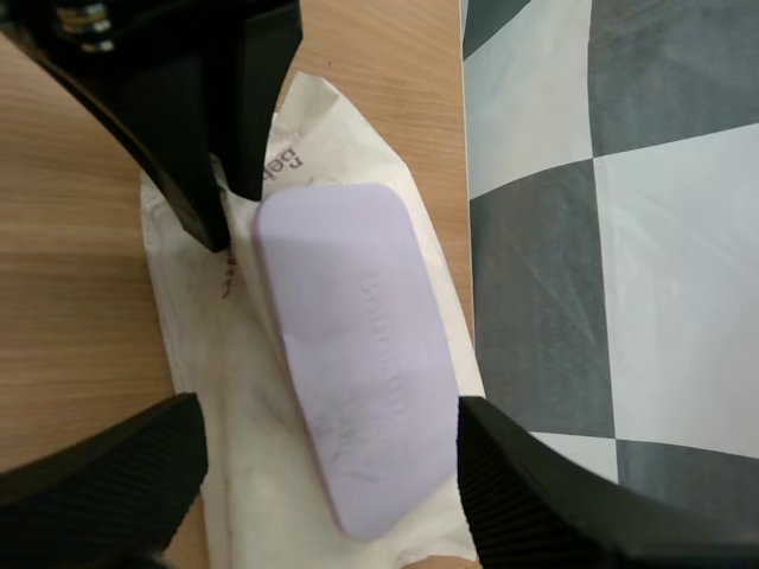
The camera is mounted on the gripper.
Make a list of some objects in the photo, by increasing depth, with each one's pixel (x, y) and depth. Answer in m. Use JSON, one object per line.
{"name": "white paper bag", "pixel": [266, 504], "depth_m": 0.140}
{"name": "purple soap bar", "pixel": [357, 315], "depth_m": 0.150}

